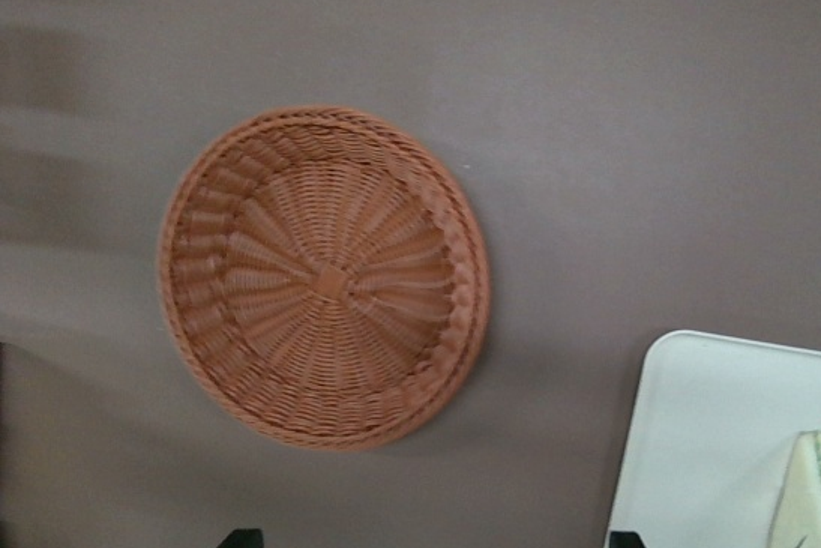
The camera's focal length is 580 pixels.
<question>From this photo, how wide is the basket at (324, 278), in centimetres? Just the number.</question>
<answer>28.8</answer>
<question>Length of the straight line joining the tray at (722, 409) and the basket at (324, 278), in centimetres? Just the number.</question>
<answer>38.3</answer>
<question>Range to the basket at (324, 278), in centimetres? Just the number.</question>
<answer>53.1</answer>
